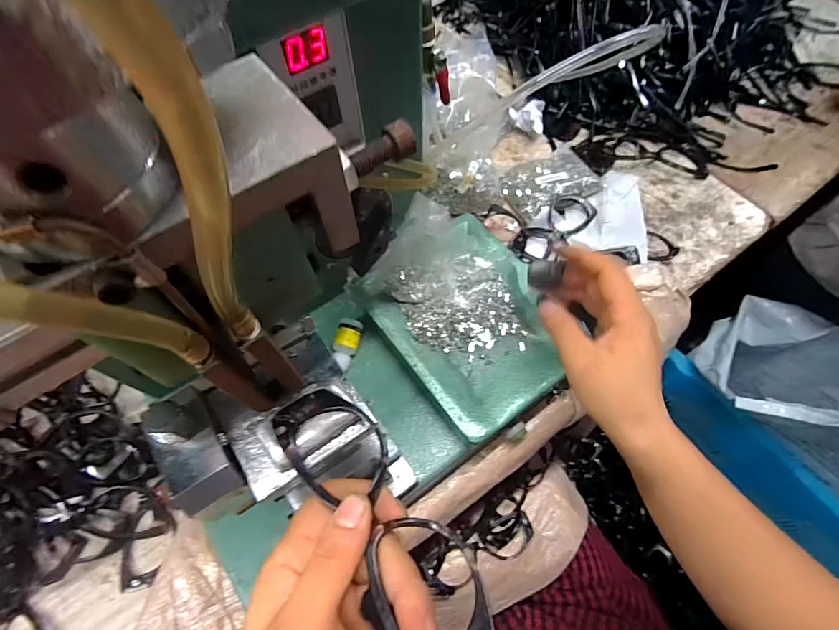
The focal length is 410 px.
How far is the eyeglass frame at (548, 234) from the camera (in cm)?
51.7
